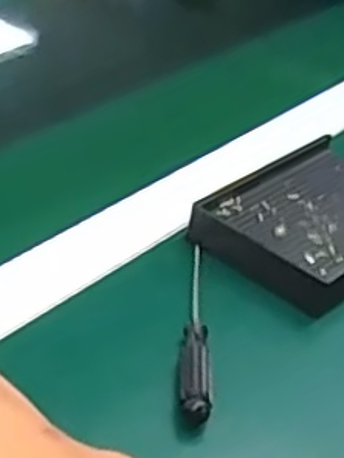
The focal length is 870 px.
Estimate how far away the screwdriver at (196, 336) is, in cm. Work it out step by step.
Opposite edges: (195, 244), (194, 427)
Physical span across the view ≈ 8.9 cm
Apparent span = √((195 - 194)² + (427 - 244)²) = 183 px
Depth = focal length · physical span / apparent span = 870 · 8.9 / 183 = 42.3 cm
